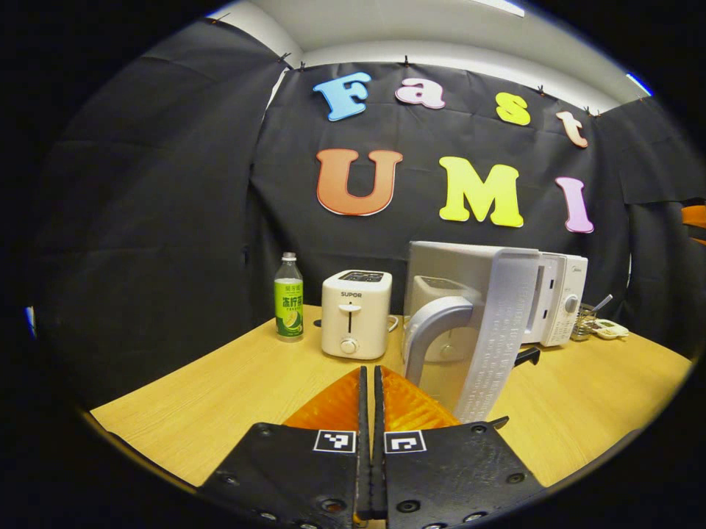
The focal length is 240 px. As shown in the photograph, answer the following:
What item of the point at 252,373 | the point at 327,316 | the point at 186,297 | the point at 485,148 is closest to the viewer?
the point at 252,373

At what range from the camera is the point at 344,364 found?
1.229ft

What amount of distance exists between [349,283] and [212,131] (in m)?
0.723

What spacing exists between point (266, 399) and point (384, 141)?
92.5 cm

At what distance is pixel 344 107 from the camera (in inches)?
30.29

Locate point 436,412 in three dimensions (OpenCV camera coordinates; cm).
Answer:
(3.6, 7.8, 8.3)

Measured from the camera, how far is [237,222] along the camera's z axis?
0.720 meters

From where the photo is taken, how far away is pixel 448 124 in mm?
733

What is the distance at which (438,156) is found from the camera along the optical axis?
0.751m

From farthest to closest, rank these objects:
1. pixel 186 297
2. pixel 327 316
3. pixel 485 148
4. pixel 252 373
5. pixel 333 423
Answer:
pixel 485 148 > pixel 186 297 > pixel 327 316 > pixel 252 373 > pixel 333 423

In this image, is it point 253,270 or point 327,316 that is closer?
point 327,316

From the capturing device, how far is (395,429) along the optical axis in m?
0.073

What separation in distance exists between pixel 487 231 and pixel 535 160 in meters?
0.463

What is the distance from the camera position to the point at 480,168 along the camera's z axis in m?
0.729

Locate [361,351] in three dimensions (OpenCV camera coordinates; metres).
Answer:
(0.012, 0.173, 0.386)

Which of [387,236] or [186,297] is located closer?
[186,297]

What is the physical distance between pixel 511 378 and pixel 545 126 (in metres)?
1.195

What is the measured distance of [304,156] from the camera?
0.768m

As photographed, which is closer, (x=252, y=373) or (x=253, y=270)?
(x=252, y=373)

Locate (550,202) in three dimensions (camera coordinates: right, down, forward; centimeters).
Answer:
(76.4, -28.6, 65.0)

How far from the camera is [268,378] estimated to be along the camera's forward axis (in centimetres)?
30.7

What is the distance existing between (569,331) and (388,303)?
0.430 m

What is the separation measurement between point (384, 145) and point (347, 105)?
0.286 meters
